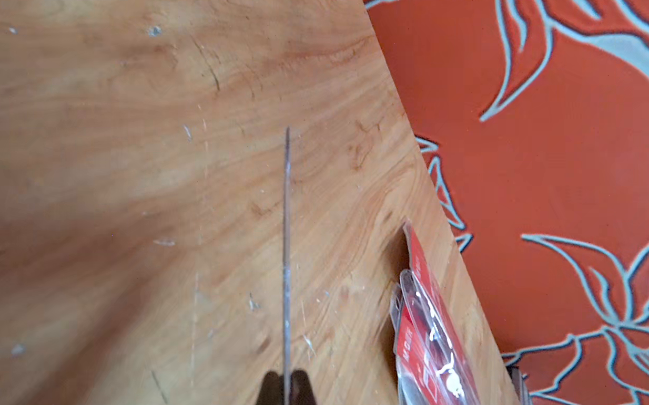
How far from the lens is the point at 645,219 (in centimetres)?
45.6

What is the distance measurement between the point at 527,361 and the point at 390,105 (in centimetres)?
45.2

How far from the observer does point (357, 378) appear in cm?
21.3

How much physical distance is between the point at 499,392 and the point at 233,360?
16.72 inches

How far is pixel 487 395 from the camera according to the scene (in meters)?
0.414

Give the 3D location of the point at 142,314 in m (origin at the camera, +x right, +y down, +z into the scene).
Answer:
(-0.061, 0.035, 0.113)

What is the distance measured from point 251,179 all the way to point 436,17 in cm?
38.3

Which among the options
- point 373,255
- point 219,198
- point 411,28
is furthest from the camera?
point 411,28

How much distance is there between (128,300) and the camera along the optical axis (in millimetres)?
110

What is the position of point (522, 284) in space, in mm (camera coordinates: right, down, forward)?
(277, 108, 544)

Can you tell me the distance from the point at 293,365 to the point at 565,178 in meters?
0.440

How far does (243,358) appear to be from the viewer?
14.6cm

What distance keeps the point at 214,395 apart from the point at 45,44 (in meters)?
0.128

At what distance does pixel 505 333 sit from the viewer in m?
0.587

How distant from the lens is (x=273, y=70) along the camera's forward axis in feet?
0.704

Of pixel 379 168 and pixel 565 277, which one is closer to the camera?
pixel 379 168

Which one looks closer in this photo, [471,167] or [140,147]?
[140,147]

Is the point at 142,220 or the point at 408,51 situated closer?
the point at 142,220

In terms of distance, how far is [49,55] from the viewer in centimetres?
10.5

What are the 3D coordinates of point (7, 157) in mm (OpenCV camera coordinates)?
(-89, -12, 90)

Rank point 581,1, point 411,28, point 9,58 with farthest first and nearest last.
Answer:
point 411,28 → point 581,1 → point 9,58

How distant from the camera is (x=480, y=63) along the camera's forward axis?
17.79 inches

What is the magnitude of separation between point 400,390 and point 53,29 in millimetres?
258
